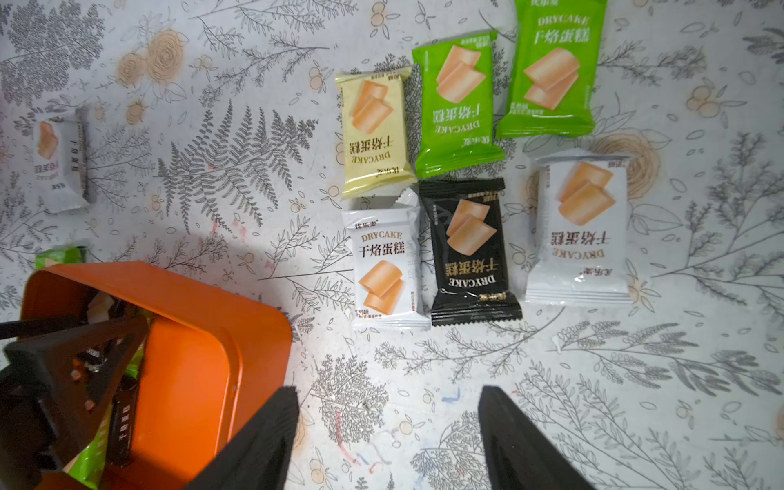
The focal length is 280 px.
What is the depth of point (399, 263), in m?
0.181
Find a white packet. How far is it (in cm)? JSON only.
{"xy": [578, 272], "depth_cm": 15.9}
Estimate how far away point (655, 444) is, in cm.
16.1
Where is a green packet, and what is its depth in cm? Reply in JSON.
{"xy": [559, 26], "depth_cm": 15.9}
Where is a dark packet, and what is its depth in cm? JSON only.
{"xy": [475, 297], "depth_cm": 16.9}
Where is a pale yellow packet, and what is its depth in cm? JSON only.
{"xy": [371, 92], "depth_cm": 18.4}
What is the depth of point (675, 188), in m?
0.160
